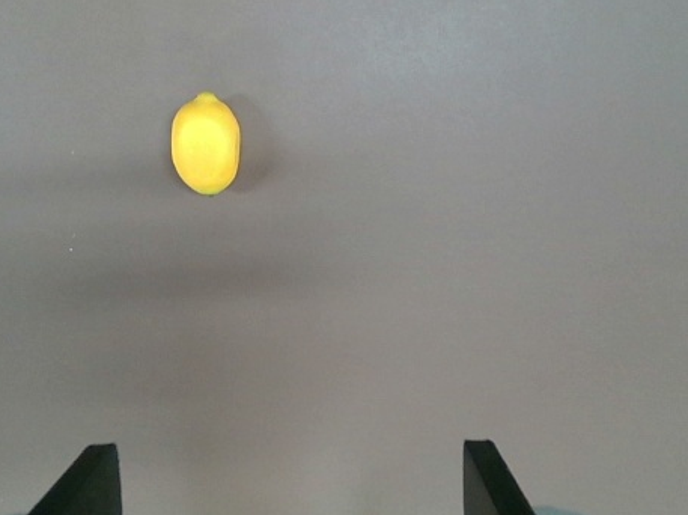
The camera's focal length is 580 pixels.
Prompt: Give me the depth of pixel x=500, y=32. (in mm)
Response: 533 mm.

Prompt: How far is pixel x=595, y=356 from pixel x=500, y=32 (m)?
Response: 0.349 m.

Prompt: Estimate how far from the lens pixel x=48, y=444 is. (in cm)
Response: 63.8 cm.

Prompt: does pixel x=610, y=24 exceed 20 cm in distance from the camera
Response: Yes.

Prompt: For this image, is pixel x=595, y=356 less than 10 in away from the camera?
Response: No.

